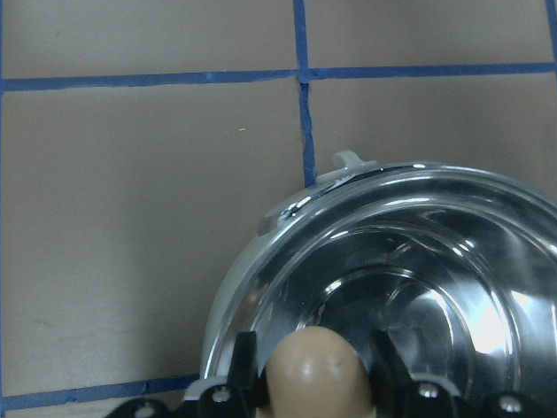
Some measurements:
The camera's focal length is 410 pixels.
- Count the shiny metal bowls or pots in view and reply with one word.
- One
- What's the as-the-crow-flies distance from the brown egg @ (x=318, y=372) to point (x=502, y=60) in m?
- 0.351 metres
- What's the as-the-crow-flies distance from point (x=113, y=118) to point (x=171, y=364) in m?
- 0.196 metres
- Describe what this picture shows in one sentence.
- A gripper with dark fingers holds a smooth, rounded, light brown object that looks like an egg over a shiny metal pot on a grey-brown surface marked with blue lines.
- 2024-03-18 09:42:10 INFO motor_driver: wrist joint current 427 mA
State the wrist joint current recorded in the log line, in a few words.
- 427 mA
